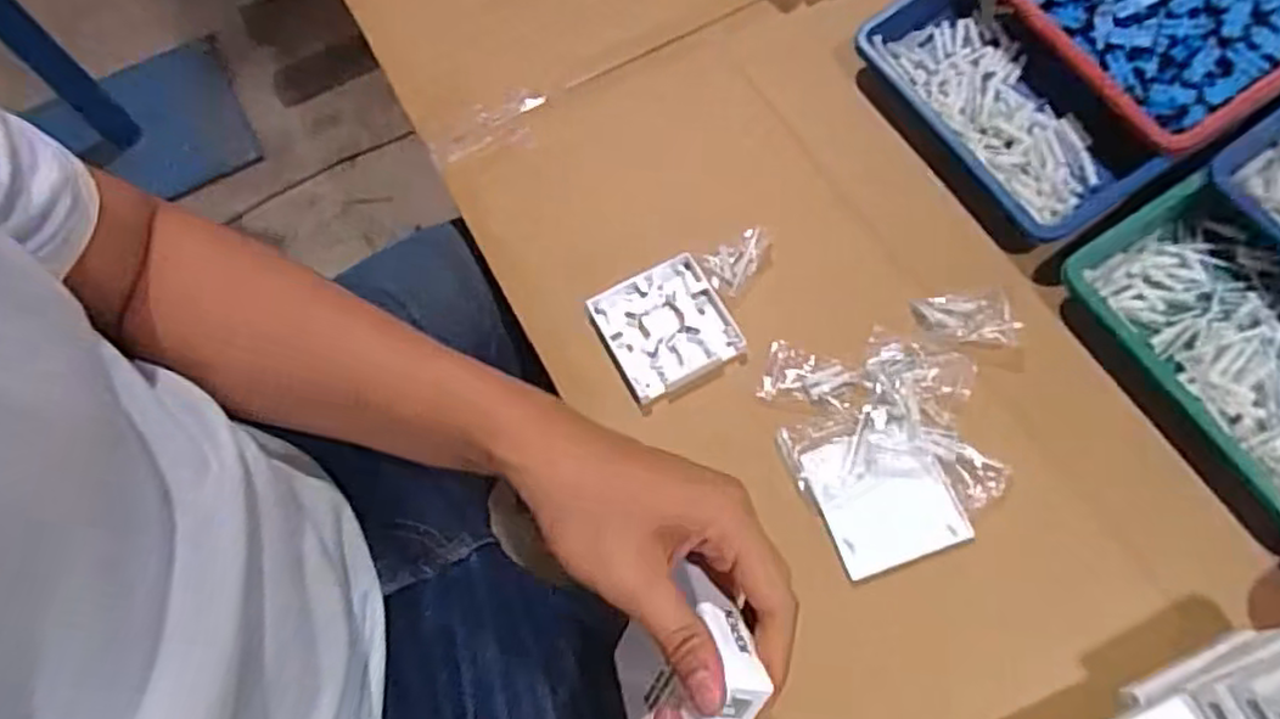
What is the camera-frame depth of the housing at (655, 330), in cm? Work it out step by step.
Edges: (636, 275), (698, 383)
Physical span parallel to the image plane: about 9.0 cm
Span in pixels = sqrt((698 - 636)^2 + (383 - 275)^2) = 125 px
Focal length: about 790 px
Depth = focal length * physical span / span in pixels = 790 * 9.0 / 125 = 56.9 cm
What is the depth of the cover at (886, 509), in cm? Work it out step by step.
Edges: (842, 438), (909, 566)
Physical span parallel to the image plane: about 9.4 cm
Span in pixels = sqrt((909 - 842)^2 + (566 - 438)^2) = 144 px
Depth = focal length * physical span / span in pixels = 790 * 9.4 / 144 = 51.6 cm
